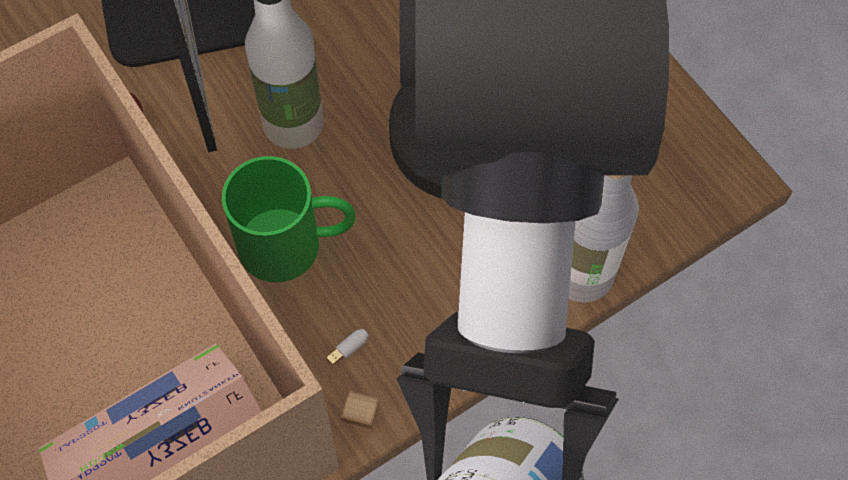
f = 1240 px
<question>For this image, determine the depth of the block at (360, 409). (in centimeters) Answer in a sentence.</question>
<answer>The range from the camera to the block at (360, 409) is 107.9 cm.</answer>
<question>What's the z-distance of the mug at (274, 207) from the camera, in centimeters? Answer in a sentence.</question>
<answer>The camera is separated from the mug at (274, 207) by 116.8 cm.</answer>
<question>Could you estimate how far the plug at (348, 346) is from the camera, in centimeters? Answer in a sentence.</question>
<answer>The camera is separated from the plug at (348, 346) by 110.8 cm.</answer>
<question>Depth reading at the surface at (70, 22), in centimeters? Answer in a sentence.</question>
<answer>The surface at (70, 22) lies at roughly 100.2 cm from the camera.</answer>
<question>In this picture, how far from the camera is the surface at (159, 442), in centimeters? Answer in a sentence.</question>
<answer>The surface at (159, 442) lies at roughly 99.5 cm from the camera.</answer>
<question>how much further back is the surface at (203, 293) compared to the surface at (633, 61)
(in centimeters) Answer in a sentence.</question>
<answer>Along the optical axis, the surface at (203, 293) is offset behind the surface at (633, 61) by 56.0 cm.</answer>
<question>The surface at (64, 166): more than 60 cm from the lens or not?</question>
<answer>yes</answer>
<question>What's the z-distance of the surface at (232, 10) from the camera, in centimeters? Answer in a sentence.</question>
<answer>From the viewpoint of this photo, the surface at (232, 10) is 126.1 cm away.</answer>
